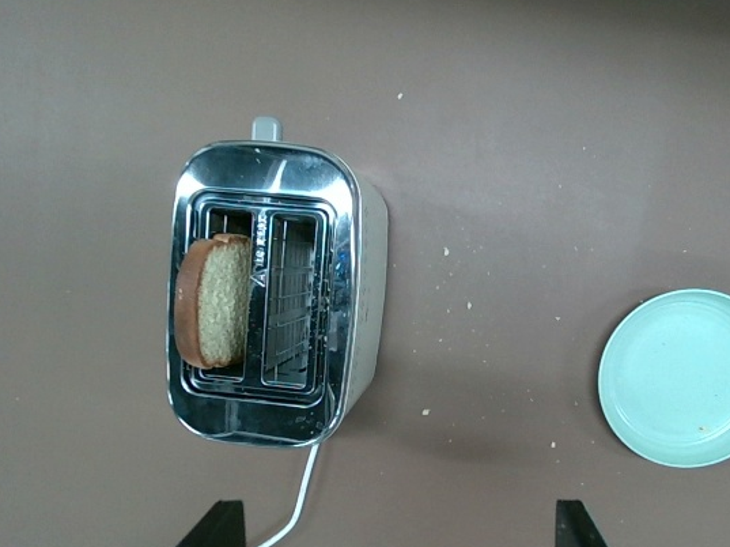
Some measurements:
Where's the toaster located at [267, 291] relative to the claw, left or right?
a. right b. left
b
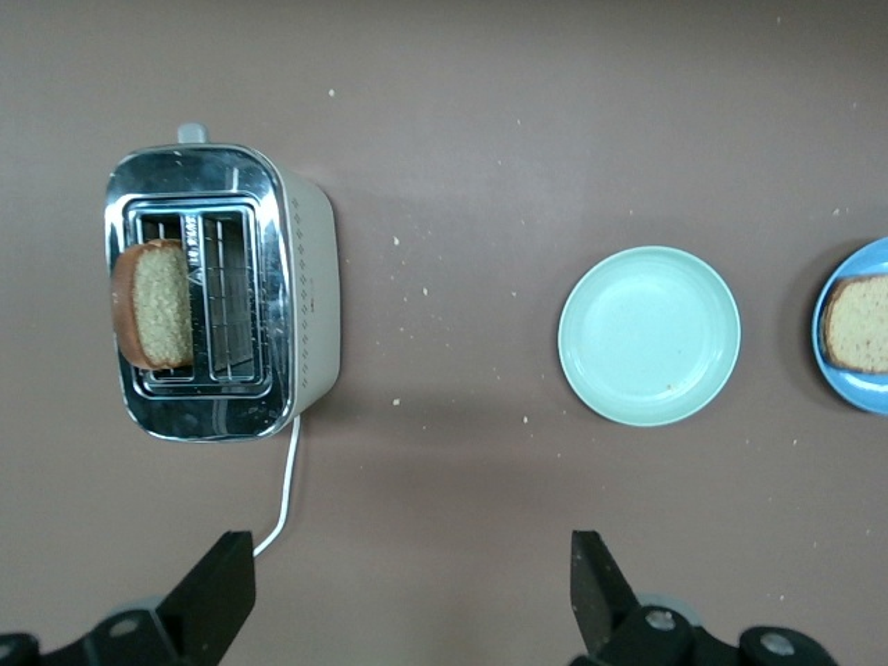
Where's the toaster located at [224, 290] relative to the claw, left or right?
a. left b. right
a
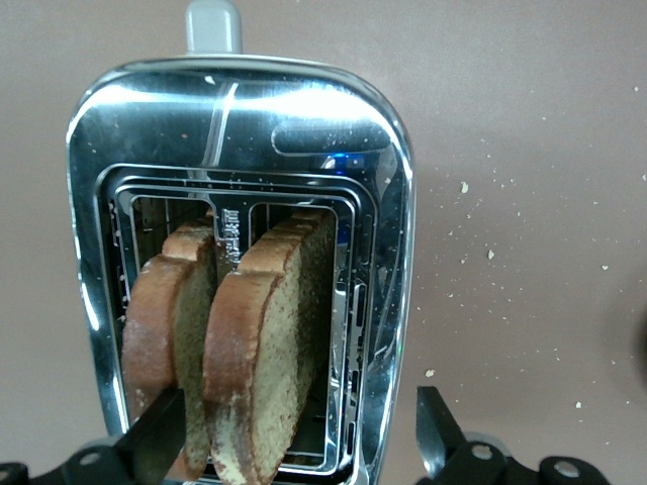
Where's the toaster located at [243, 102] relative to the claw, left or right?
a. right b. left
b
